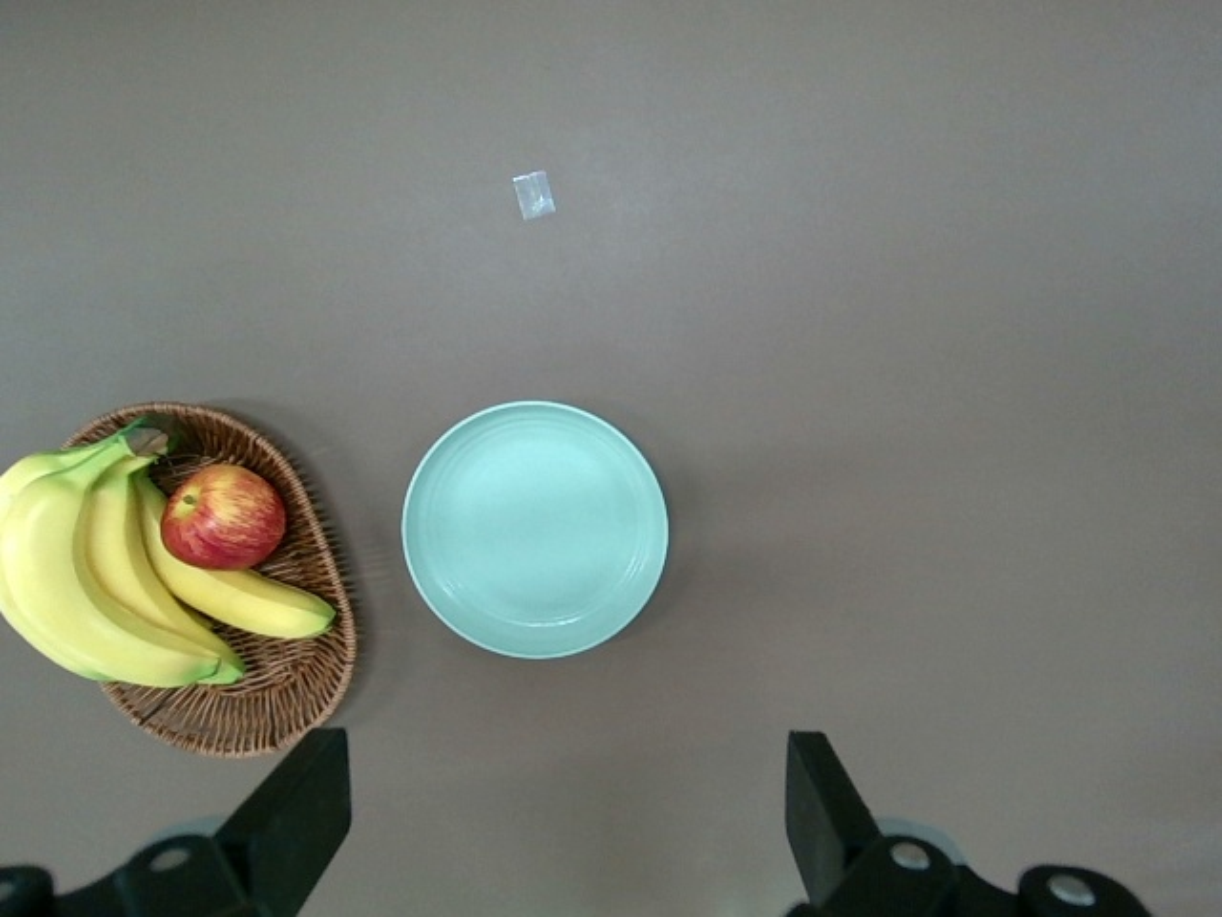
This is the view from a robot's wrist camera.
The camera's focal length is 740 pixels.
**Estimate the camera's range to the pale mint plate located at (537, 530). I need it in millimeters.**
571 millimeters

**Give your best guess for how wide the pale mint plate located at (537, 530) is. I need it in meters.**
0.197 meters

